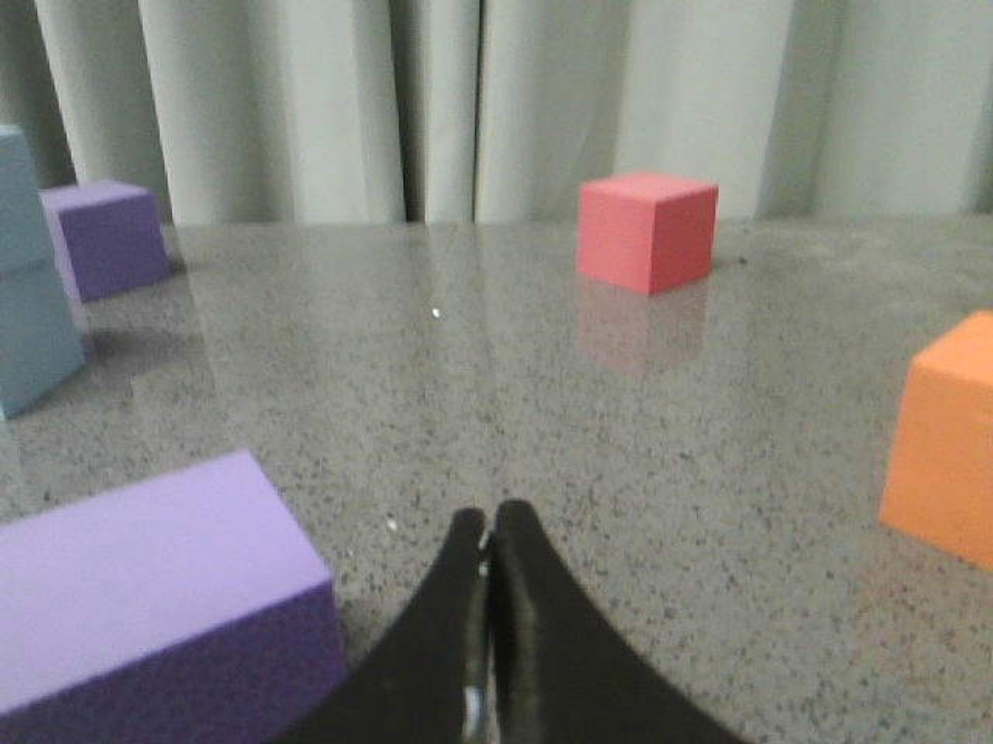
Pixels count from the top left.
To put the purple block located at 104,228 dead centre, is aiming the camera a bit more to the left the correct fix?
yes
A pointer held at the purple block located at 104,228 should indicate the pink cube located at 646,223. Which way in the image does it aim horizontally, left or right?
right
